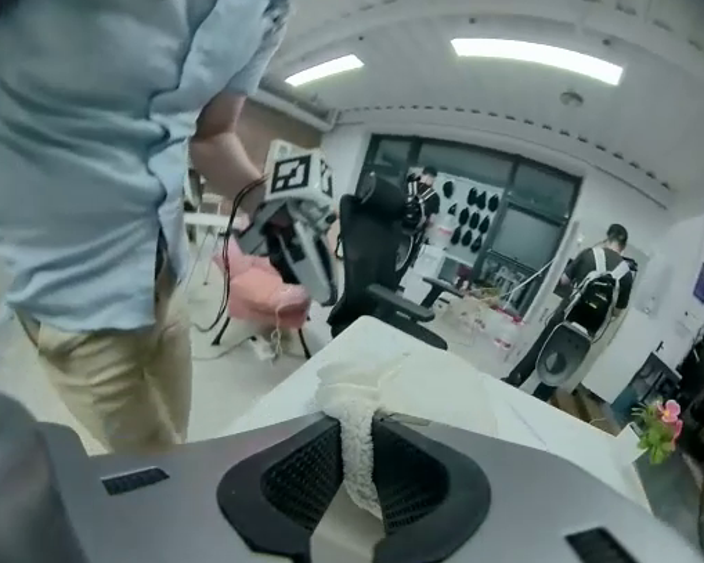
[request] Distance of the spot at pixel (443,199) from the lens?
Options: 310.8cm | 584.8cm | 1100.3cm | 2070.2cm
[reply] 310.8cm
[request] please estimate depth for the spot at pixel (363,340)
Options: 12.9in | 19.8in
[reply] 12.9in
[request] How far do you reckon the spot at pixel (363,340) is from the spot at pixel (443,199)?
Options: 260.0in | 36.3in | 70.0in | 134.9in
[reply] 134.9in
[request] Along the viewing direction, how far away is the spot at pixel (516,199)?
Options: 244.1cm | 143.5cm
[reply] 244.1cm
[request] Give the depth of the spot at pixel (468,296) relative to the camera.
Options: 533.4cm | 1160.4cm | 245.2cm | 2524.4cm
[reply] 245.2cm
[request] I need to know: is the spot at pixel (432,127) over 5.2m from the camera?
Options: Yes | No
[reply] No
